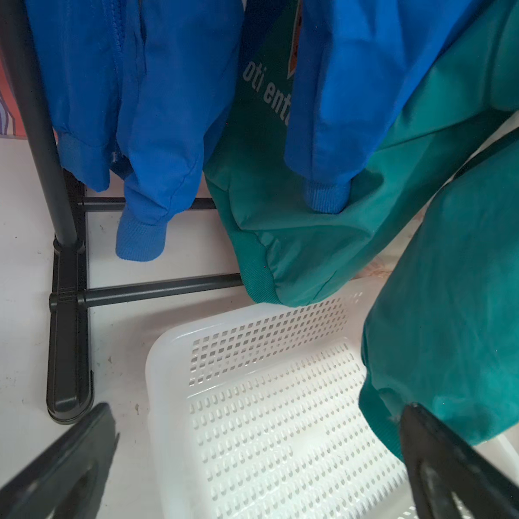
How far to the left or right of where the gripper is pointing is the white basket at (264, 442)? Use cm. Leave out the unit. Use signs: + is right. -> 1.4
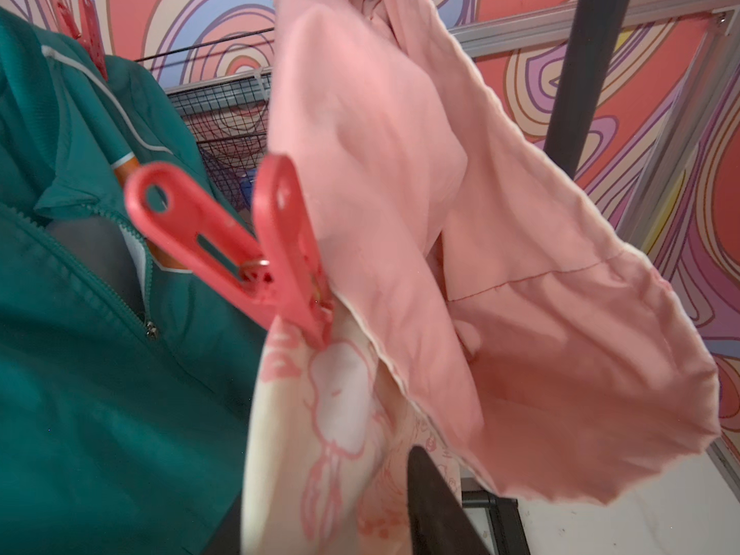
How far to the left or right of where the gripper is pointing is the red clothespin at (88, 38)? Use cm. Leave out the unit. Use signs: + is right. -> -19.7
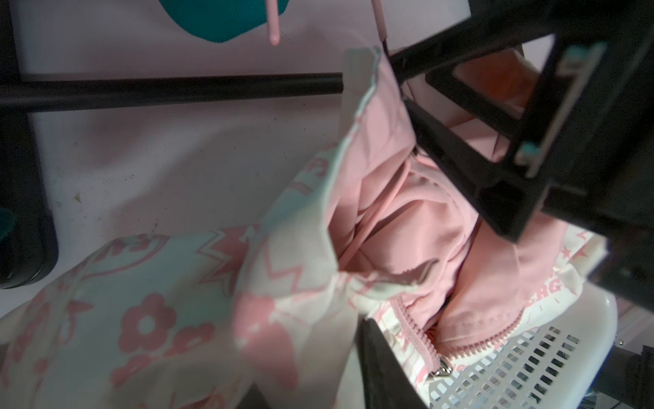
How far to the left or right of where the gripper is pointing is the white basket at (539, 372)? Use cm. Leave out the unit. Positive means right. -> 20.2
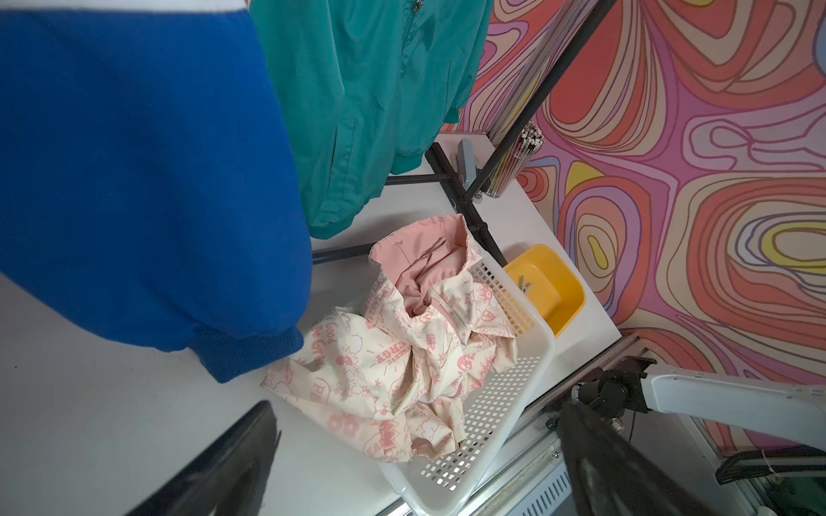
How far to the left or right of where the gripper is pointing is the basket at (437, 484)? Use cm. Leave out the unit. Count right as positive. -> 2.8
